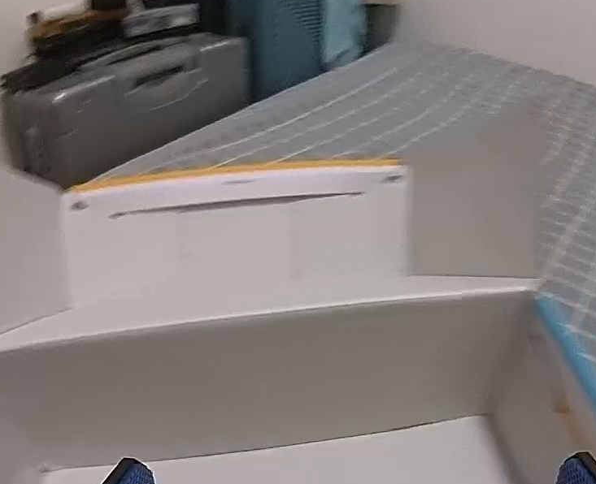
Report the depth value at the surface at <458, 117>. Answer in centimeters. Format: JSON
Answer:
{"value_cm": 90.6}
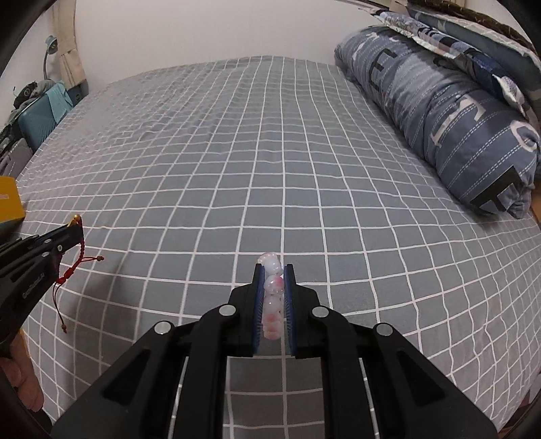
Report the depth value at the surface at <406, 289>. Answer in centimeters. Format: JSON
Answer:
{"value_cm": 19.6}
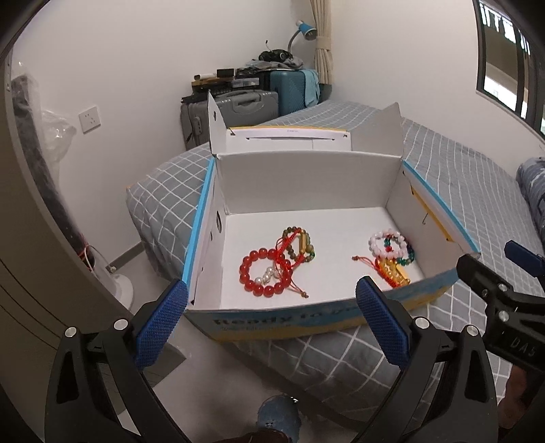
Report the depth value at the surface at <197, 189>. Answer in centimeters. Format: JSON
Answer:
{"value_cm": 43.7}
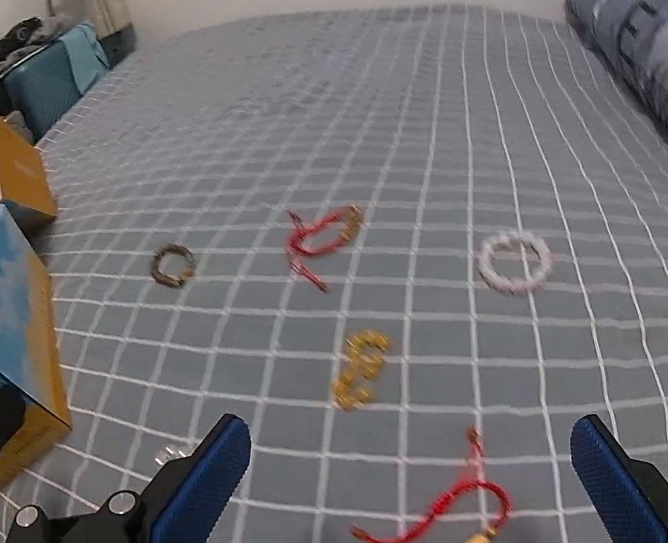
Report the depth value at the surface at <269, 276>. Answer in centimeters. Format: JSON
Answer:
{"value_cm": 34.9}
